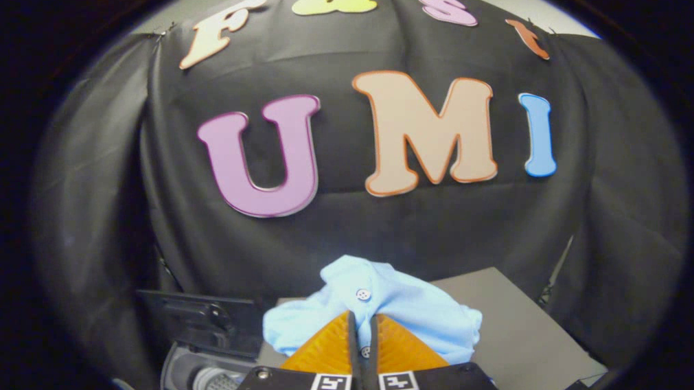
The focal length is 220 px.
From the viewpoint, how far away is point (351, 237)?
52.4 cm

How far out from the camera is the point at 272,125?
46.5 cm

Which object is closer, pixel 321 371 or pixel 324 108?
pixel 321 371

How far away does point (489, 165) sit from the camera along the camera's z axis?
48.7cm

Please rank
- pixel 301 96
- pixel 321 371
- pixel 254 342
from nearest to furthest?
pixel 321 371 → pixel 254 342 → pixel 301 96

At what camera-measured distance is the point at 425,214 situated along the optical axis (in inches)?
20.29

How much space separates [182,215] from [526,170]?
100.9 centimetres

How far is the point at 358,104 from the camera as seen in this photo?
1.473 feet

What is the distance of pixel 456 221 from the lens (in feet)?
1.715

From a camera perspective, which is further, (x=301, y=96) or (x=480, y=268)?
(x=480, y=268)

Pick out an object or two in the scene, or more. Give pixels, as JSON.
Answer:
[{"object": "washing machine", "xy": [206, 380]}, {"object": "desk", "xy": [525, 338]}, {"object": "light blue shirt", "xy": [395, 304]}]

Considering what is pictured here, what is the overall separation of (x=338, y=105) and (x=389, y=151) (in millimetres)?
161

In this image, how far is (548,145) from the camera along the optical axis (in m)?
0.480

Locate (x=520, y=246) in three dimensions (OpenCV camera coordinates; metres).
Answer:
(0.562, 0.171, 0.553)

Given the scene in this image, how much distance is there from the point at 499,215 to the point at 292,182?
55.6cm

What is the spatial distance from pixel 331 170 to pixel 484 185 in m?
0.389

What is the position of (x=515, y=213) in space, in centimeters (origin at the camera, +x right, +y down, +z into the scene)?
(49.6, 4.4, 52.9)

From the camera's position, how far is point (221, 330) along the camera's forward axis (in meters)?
0.307
